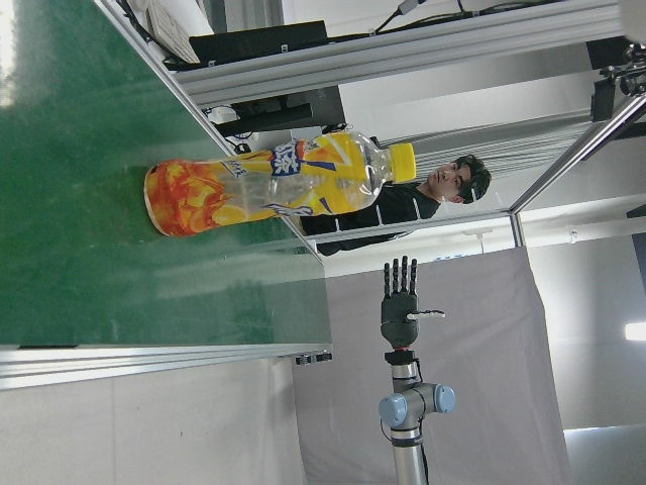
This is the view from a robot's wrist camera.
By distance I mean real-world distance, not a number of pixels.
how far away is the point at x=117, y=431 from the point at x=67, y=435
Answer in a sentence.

The actual distance between the point at x=67, y=435 and the point at x=117, y=431 is close to 10.5 centimeters.

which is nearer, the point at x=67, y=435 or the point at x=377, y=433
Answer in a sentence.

Depth-wise, of the point at x=67, y=435 and the point at x=377, y=433, the nearer is the point at x=67, y=435.

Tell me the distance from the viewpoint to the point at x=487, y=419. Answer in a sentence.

The distance from the camera to the point at x=487, y=419 comes out to 164.3 centimeters.

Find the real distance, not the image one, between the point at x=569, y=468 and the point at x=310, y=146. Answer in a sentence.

The actual distance between the point at x=569, y=468 and the point at x=310, y=146 is close to 170.2 centimeters.

